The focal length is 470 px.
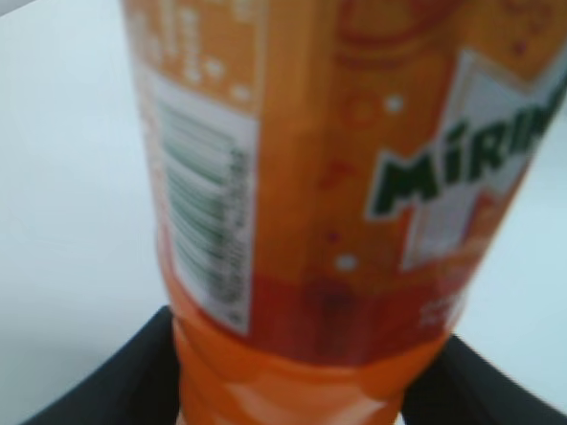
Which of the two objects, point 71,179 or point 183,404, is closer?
point 183,404

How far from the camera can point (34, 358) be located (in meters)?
0.157

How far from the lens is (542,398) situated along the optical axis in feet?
0.496

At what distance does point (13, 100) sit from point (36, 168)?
0.241 feet

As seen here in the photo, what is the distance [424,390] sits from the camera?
0.098 meters

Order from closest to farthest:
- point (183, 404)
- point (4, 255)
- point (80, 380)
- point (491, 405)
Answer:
point (491, 405) → point (183, 404) → point (80, 380) → point (4, 255)

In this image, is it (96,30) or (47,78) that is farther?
(96,30)

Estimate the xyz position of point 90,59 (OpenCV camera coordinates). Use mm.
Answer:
(-129, -102, 313)

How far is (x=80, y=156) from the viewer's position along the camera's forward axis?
237mm

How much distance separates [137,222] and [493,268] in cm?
14.9

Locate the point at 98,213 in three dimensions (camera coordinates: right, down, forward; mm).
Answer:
(-81, 1, 208)

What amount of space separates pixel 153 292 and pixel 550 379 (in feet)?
0.456

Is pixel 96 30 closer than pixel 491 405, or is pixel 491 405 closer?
pixel 491 405

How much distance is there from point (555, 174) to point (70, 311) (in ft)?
0.745

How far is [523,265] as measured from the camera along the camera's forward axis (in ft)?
0.630

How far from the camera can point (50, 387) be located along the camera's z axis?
0.150 metres

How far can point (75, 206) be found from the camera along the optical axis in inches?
8.29

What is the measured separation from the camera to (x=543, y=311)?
0.176 metres

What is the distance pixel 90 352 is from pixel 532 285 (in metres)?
0.163

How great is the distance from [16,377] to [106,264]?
0.163 feet

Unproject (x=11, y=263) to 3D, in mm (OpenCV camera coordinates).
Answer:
(-106, 20, 186)

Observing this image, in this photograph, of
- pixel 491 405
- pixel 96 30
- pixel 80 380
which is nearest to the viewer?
pixel 491 405

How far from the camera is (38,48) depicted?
1.063ft
